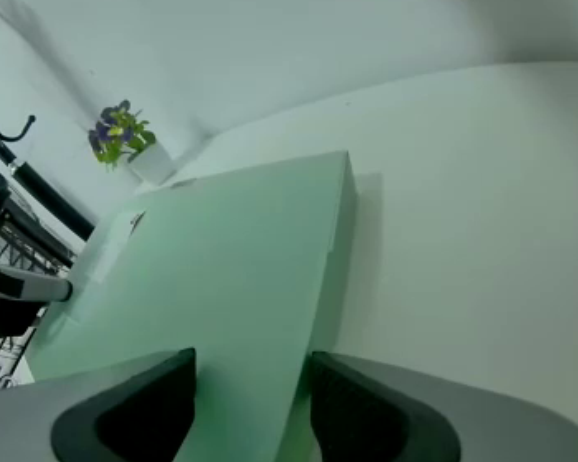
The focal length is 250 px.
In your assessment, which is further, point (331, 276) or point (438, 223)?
point (438, 223)

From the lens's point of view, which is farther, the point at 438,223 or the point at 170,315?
the point at 438,223

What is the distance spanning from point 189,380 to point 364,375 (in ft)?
0.22

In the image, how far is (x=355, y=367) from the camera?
0.265ft

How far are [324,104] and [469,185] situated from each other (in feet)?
0.80

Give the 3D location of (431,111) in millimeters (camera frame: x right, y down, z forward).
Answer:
(149, -122, 231)

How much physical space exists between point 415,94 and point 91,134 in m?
0.47

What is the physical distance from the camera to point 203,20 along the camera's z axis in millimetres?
295

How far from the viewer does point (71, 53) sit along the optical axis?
34.8 centimetres

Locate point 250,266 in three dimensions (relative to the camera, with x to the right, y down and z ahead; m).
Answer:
(-0.019, 0.018, 0.123)

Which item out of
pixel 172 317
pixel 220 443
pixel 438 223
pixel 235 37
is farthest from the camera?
pixel 235 37

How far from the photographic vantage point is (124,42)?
33.0cm

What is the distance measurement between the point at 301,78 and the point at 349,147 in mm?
177

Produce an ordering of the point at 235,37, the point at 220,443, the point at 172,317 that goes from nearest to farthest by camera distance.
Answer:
the point at 220,443
the point at 172,317
the point at 235,37

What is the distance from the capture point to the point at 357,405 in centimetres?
6.7

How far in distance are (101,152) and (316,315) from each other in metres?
0.42

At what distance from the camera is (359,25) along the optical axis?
268mm

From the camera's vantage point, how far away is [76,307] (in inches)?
5.93

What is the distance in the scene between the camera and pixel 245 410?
0.09m

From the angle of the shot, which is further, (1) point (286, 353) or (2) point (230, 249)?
(2) point (230, 249)

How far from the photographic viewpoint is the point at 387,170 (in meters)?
0.20

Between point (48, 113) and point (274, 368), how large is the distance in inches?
34.95

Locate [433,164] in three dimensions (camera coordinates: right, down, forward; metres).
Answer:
(0.117, -0.053, 0.188)
